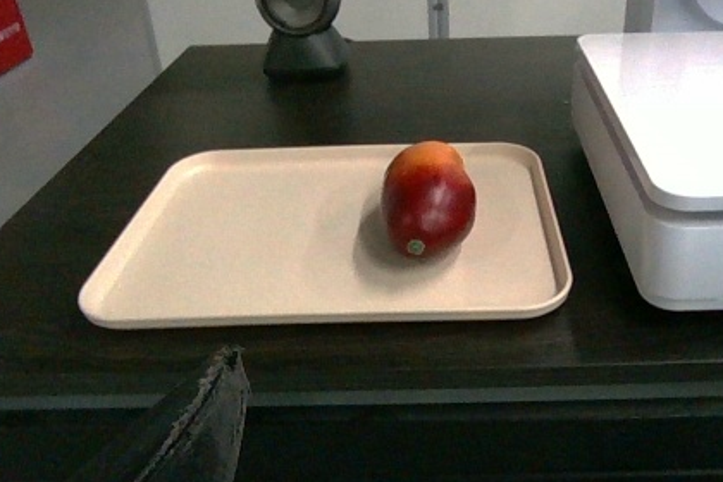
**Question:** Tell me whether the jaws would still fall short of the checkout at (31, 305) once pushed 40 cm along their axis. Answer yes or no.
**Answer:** no

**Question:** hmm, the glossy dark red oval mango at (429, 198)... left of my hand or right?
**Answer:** left

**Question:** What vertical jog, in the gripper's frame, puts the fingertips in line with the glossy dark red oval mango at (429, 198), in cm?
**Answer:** 15.3 cm down

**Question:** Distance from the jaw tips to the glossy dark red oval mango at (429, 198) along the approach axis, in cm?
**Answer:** around 30.5 cm

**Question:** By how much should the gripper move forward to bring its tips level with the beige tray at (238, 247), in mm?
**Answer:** around 325 mm

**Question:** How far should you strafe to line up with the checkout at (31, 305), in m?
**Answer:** 0.279 m to the left

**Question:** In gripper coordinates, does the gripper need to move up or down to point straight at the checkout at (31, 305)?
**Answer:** down

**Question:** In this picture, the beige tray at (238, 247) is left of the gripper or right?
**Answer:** left

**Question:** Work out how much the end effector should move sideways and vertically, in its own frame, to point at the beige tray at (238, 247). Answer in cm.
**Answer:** 16.1 cm to the left, 20.4 cm down

